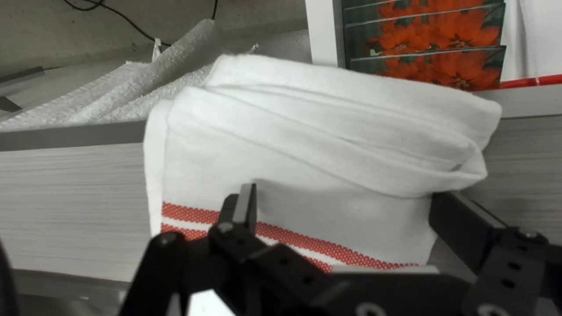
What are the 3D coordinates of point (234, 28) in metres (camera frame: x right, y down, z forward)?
(-0.152, -0.424, 1.056)

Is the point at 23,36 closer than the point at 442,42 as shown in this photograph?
No

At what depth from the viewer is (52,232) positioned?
24.7 cm

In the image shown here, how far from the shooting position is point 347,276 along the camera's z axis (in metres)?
0.095

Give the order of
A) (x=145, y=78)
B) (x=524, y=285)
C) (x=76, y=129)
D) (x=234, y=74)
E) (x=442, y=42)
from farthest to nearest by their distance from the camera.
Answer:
(x=145, y=78), (x=442, y=42), (x=76, y=129), (x=234, y=74), (x=524, y=285)

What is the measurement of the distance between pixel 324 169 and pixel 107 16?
1.244 meters

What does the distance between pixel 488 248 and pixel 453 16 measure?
0.725 ft

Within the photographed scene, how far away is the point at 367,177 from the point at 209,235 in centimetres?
7.8

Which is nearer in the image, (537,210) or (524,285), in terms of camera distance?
(524,285)

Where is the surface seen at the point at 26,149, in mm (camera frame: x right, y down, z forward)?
(-164, -6, 208)

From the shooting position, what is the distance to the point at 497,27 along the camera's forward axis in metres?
0.263

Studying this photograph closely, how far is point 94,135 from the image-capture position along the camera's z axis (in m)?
0.206

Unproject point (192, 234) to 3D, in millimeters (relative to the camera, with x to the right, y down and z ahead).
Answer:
(-48, 41, 174)

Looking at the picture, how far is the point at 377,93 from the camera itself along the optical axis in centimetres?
14.7

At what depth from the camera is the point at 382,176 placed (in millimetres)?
149

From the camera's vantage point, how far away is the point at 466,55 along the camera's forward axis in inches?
10.81

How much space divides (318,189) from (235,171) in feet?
0.142

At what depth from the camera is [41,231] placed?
25.0 centimetres

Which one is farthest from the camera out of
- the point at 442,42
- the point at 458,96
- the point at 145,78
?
the point at 145,78

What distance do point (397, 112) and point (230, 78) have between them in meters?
0.083

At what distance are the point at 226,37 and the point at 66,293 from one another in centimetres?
94.1

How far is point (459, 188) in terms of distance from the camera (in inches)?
5.65

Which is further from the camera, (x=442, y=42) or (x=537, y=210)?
(x=442, y=42)
